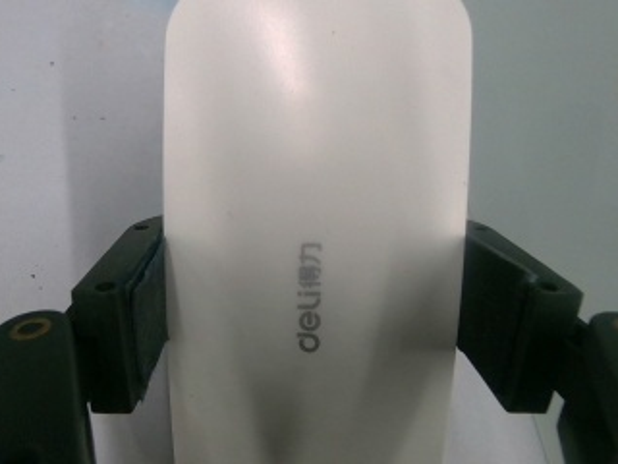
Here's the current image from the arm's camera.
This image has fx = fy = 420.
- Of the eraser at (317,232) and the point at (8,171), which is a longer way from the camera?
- That would be the point at (8,171).
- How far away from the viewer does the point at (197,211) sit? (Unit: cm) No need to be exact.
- It's roughly 8 cm from the lens.
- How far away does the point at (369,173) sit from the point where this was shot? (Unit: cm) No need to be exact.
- That's 8 cm.
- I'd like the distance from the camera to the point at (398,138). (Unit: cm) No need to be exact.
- 8 cm, roughly.
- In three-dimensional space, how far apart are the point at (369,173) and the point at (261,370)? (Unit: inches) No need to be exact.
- It's about 2 in.
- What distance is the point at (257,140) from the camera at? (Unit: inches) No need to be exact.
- I'd say 3 in.
